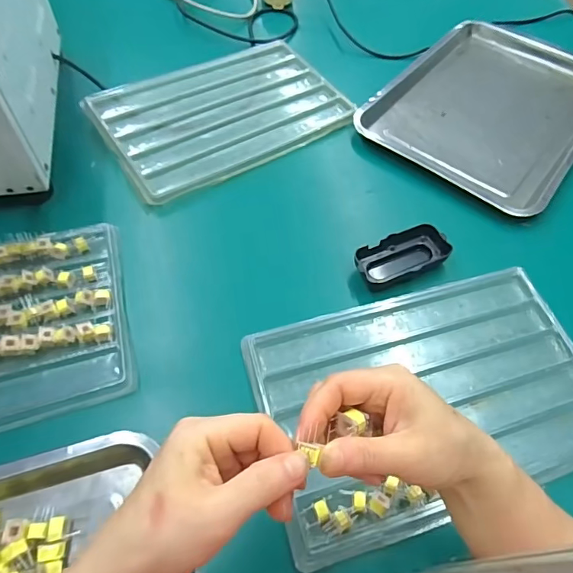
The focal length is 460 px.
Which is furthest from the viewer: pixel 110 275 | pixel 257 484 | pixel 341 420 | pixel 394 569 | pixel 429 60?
pixel 429 60

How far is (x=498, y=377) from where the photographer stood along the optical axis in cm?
43.6

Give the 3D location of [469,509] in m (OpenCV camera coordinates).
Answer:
(0.113, 0.137, 0.270)

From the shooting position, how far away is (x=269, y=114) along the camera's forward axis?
661 mm

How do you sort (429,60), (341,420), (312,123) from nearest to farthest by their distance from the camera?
(341,420) < (312,123) < (429,60)

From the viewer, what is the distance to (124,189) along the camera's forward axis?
0.60 meters

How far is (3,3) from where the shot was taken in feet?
1.63

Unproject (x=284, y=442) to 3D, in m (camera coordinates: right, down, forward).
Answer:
(0.000, 0.086, 0.251)

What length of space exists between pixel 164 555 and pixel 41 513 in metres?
0.22

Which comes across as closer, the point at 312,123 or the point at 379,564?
the point at 379,564

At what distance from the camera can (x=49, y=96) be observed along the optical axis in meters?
0.60

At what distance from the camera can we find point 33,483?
40.2 centimetres

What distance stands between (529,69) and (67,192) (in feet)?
2.36

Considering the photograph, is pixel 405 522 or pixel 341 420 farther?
pixel 405 522

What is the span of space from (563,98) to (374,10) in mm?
429

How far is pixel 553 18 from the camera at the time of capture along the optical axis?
774 mm

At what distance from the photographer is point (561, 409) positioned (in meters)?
0.42

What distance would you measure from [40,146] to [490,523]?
1.877 ft

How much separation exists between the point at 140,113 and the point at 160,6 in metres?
0.31

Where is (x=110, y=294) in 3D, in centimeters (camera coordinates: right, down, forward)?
(-17.6, 0.8, 48.5)

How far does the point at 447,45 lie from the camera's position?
2.413ft

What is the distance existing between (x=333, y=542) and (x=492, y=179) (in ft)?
1.60
